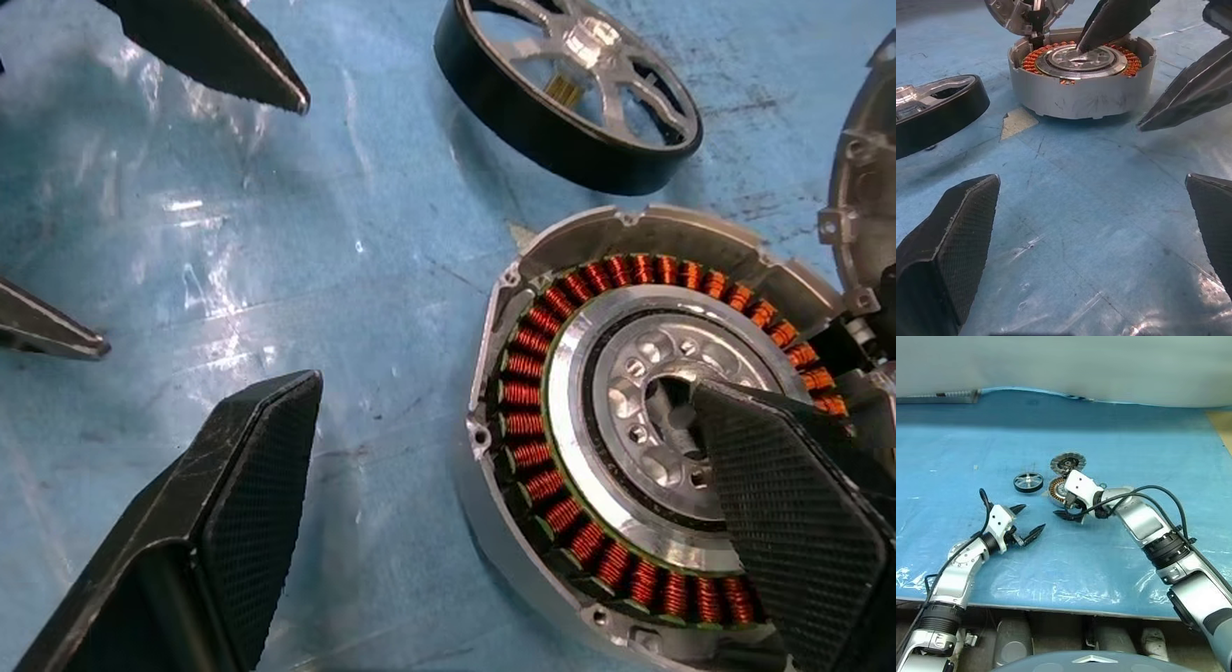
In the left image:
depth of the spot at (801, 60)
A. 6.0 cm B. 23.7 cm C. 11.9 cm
B.
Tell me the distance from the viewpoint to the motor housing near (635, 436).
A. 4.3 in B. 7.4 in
A.
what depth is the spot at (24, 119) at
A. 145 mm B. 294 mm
A.
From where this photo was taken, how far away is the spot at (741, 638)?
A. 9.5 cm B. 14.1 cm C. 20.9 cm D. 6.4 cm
A.
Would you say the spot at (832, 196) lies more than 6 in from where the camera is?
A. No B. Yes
A.
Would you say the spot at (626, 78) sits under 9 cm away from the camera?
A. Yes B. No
B.
